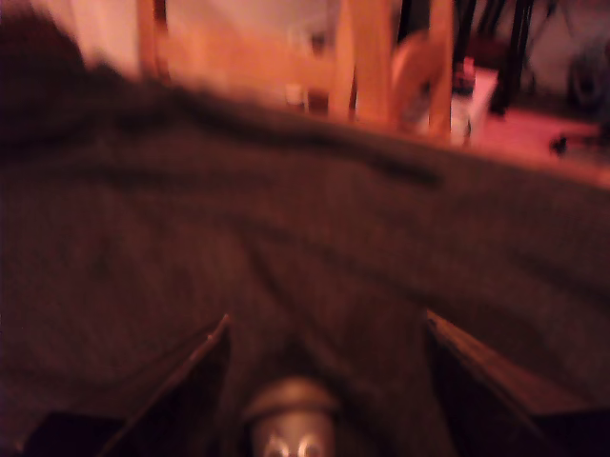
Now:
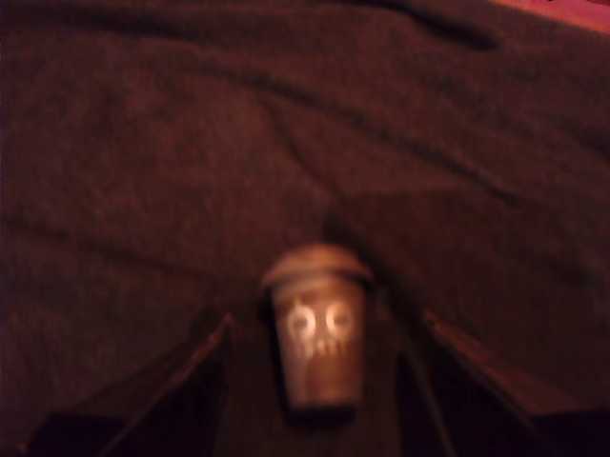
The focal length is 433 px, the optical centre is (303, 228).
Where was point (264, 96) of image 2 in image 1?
[246, 236]
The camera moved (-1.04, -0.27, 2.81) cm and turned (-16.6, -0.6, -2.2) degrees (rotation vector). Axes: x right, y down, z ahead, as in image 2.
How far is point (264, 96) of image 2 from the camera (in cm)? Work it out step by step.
Same point in image 1: (246, 236)
Lens distortion: small
Corrected for the turn = (246, 236) rotated by (16.6, 0.6, 2.2) degrees = (251, 105)
Shift in x = 251 - 264 = -13 px
Pixels from centre = 251 - 303 = -52 px
Depth = (focal length * move right - pixels from centre * move ahead) / shift = (433 * (-1.04) - (-52) * 2.81) / (-13) = (-450.32 - (-146.12)) / (-13) = -304.2 / (-13) = 23.4 cm
